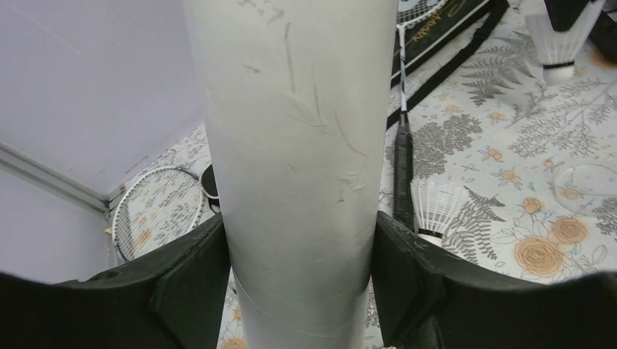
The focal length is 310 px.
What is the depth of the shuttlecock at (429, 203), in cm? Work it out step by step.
Actual size ≈ 5.2 cm
Edge pixels: (411, 193), (453, 218)
Size in pixels = √((453 − 411)² + (218 − 193)²) = 49 px
Depth = focal length × actual size ÷ size in pixels = 310 × 5.2 ÷ 49 = 32.9 cm
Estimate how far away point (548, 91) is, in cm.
40.1
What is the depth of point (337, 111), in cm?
8.2
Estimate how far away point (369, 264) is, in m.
0.123
